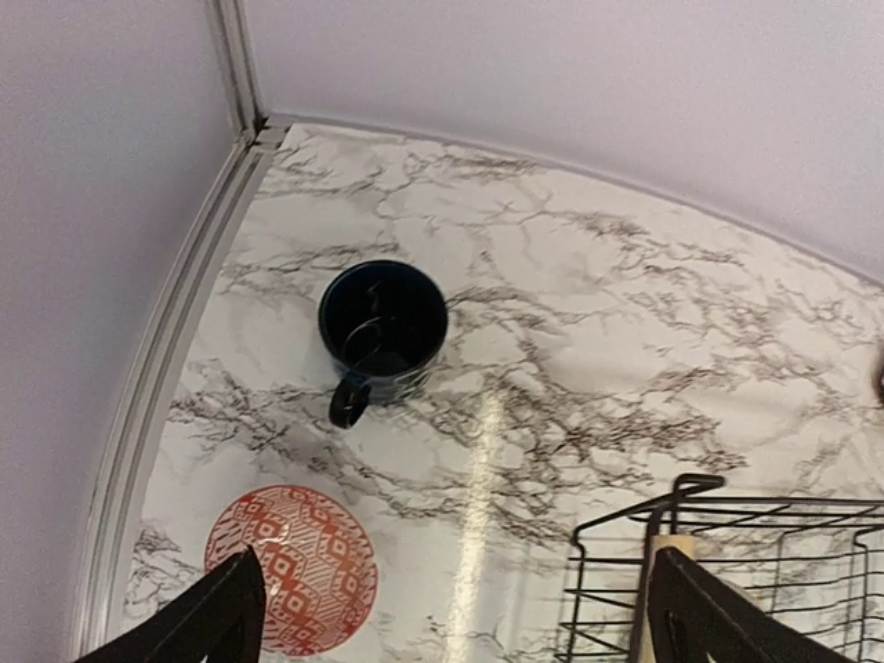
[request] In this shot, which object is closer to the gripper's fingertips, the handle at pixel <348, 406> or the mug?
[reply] handle
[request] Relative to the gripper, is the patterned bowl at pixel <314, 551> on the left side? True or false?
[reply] true
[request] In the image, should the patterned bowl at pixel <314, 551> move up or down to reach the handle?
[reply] up
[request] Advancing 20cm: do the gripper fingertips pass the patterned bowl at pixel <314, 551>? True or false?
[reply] true
